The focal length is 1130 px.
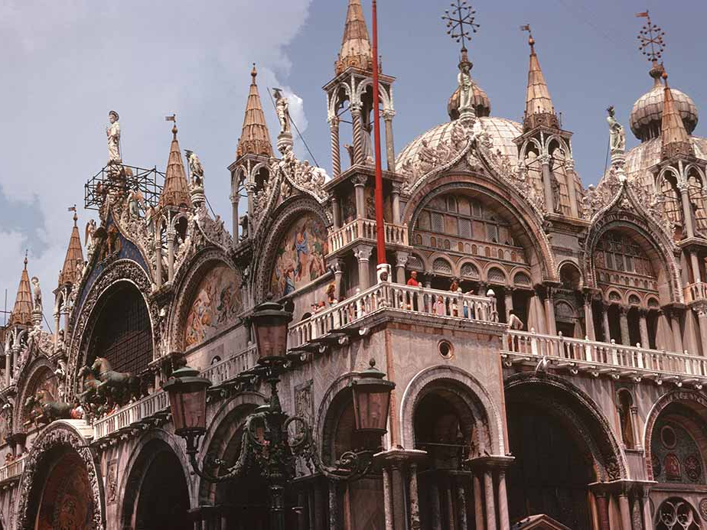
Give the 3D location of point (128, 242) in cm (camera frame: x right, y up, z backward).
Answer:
(-808, 80, -4063)

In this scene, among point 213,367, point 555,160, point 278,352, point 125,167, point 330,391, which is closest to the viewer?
point 278,352

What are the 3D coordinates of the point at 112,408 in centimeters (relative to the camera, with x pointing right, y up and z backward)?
(-797, -475, -3728)

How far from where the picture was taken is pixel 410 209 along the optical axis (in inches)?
1126

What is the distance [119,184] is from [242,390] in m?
18.9

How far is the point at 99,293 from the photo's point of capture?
42633 millimetres

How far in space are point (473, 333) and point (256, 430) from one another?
821cm

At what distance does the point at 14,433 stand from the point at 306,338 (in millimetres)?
26034

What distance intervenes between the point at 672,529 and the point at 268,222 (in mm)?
13484

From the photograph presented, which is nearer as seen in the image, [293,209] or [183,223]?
[293,209]

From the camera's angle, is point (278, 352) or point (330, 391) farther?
point (330, 391)

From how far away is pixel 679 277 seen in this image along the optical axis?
33086 mm

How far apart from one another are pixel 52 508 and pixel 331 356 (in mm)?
18150

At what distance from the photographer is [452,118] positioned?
48.2m

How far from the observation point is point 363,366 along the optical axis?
77.4ft

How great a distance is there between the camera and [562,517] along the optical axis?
2767cm

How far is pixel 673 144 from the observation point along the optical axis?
112 ft

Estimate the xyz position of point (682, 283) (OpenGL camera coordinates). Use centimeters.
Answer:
(967, -54, -3309)

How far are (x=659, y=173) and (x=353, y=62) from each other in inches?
443

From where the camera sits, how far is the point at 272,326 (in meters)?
15.8

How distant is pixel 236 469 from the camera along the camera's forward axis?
55.8 feet

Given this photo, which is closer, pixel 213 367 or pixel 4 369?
pixel 213 367

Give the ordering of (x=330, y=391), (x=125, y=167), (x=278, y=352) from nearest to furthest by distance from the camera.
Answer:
(x=278, y=352), (x=330, y=391), (x=125, y=167)
